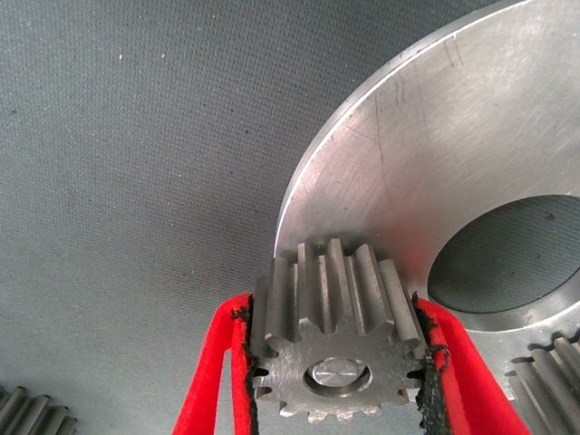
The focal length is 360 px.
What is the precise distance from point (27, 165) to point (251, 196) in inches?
2.27

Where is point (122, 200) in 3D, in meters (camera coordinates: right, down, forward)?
(-0.047, -0.006, 0.095)

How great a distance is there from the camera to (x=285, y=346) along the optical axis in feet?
0.247

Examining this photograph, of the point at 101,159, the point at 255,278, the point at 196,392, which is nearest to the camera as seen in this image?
the point at 196,392

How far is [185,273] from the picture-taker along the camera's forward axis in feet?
0.362

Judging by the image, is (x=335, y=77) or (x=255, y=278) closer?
(x=335, y=77)

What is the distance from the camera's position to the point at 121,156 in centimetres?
8.8

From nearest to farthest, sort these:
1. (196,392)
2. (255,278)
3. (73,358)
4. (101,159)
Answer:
(196,392) → (101,159) → (255,278) → (73,358)

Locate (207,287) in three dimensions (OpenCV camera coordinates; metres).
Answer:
(-0.028, 0.021, 0.114)

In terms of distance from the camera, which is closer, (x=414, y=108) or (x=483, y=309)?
(x=414, y=108)

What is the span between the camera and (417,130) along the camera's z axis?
0.079 meters

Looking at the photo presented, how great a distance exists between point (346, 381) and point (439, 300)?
48 mm

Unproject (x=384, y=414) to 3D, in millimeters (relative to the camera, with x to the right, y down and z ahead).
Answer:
(40, 88, 160)

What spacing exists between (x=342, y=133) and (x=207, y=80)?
0.032m

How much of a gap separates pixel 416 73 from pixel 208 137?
0.049m

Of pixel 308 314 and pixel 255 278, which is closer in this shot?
pixel 308 314

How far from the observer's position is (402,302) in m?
0.081

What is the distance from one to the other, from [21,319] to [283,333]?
0.105m

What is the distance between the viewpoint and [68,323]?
0.403 ft

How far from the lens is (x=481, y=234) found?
0.335 feet

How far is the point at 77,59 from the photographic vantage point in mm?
76

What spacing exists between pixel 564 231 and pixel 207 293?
11.0 cm

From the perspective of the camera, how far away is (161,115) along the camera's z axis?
83 mm
